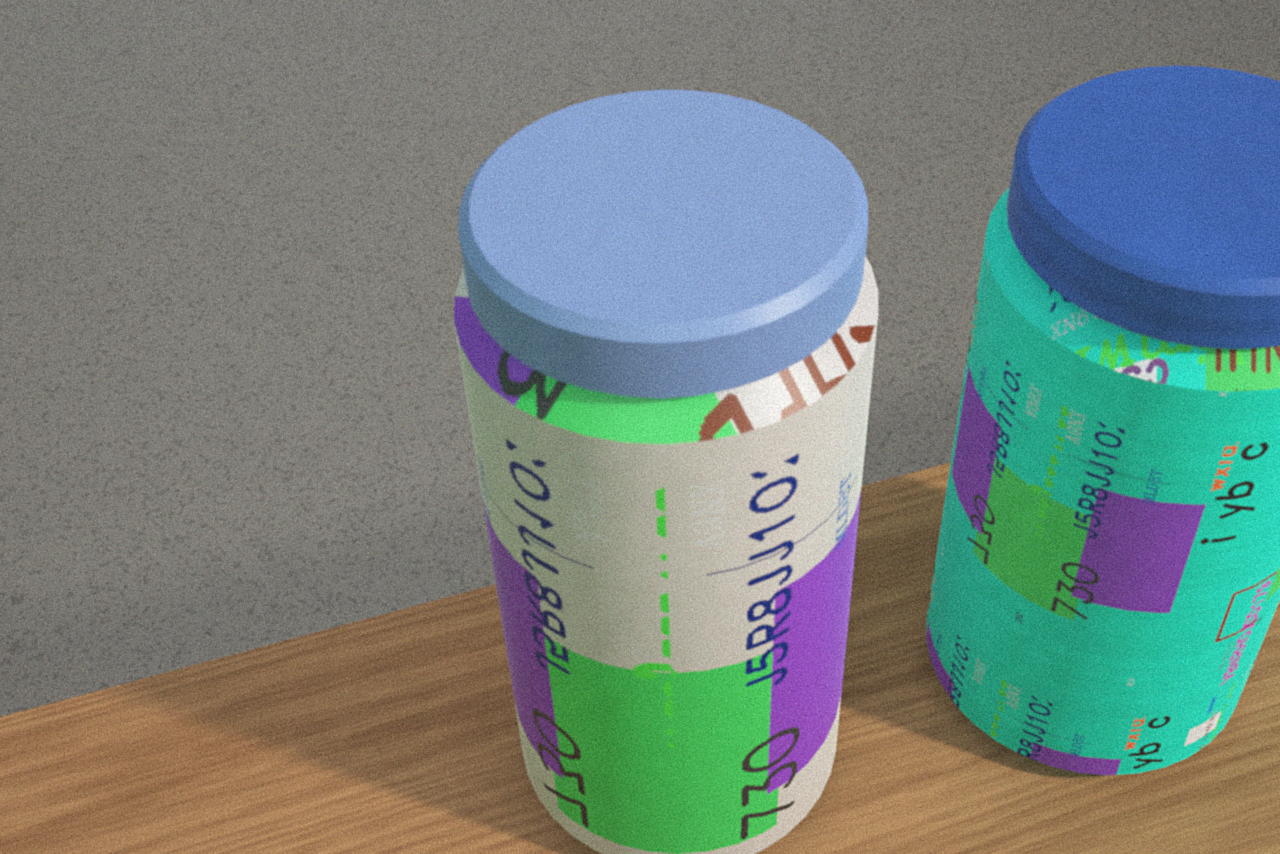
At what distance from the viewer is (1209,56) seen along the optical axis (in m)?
2.21

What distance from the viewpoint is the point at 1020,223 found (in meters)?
0.27

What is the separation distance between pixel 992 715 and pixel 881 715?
2.8 centimetres

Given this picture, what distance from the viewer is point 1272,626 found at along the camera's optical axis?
37.1 centimetres

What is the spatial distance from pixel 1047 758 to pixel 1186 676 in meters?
0.04

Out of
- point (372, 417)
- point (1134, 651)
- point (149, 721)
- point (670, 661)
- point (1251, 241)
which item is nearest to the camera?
point (1251, 241)

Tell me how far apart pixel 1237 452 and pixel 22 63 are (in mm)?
2354

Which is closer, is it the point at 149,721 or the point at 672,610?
the point at 672,610

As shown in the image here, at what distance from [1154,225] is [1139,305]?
14 mm

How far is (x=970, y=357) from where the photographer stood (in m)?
0.30

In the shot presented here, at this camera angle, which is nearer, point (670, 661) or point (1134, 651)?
point (670, 661)

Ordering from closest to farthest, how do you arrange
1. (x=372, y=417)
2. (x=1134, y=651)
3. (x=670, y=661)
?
(x=670, y=661) → (x=1134, y=651) → (x=372, y=417)

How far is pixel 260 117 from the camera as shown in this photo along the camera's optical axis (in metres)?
2.19

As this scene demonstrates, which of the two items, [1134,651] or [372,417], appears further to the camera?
[372,417]

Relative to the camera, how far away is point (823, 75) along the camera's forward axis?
2210 millimetres

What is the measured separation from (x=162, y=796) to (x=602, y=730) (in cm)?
11.8

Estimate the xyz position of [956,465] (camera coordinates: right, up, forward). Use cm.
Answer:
(6.5, -0.8, 31.9)

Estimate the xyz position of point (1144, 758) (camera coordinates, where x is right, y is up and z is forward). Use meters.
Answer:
(0.109, -0.071, 0.333)

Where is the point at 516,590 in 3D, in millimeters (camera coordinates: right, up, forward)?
(-23, -30, 282)

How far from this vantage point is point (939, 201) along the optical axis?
199.1 centimetres

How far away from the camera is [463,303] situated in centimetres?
25.6

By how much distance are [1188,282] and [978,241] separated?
5.673 feet

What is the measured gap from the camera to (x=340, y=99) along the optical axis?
7.253 ft
